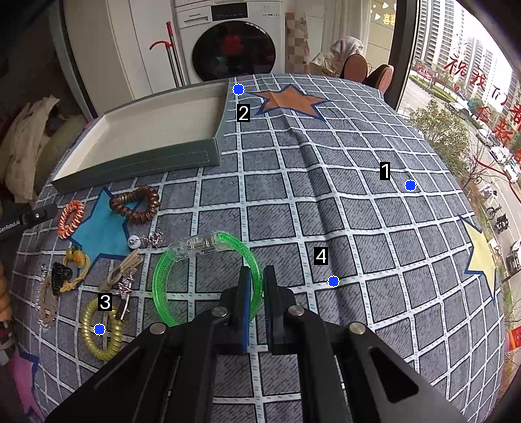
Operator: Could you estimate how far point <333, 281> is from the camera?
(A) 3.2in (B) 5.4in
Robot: B
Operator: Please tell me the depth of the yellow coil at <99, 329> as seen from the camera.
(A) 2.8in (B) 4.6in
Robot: B
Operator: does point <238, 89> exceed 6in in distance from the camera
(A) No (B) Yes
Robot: B
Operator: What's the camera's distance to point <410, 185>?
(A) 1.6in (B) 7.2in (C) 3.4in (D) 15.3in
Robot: B
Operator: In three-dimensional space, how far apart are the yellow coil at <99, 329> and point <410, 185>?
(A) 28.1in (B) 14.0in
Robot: B
